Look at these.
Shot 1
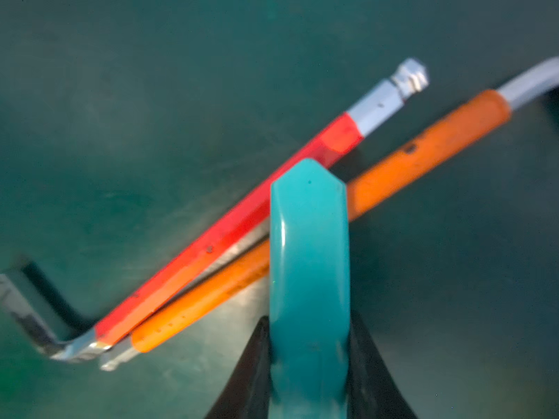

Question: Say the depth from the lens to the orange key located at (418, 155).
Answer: 7.2 centimeters

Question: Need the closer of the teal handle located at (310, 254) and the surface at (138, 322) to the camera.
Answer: the teal handle located at (310, 254)

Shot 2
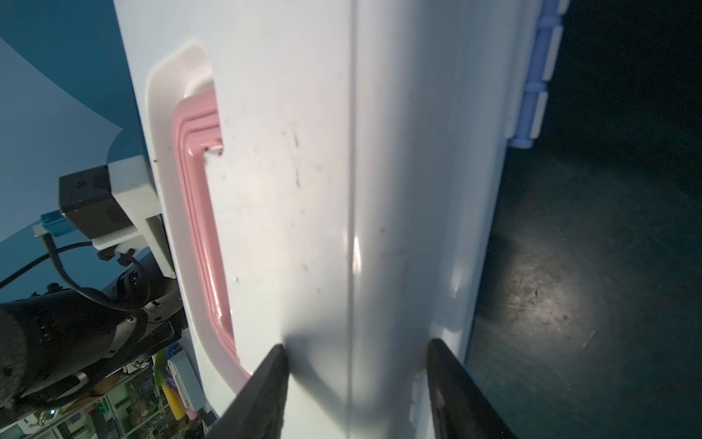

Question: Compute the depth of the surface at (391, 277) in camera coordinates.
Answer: 6.6 centimeters

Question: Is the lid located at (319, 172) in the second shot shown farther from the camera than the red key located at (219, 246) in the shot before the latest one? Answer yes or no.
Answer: no

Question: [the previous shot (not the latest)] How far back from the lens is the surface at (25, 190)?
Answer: 10.7 centimeters

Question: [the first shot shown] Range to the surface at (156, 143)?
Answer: 9.5 centimeters

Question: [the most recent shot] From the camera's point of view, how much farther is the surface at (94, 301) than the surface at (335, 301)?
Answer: 13.4 centimeters

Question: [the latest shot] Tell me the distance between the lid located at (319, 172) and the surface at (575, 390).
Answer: 19.2 centimeters

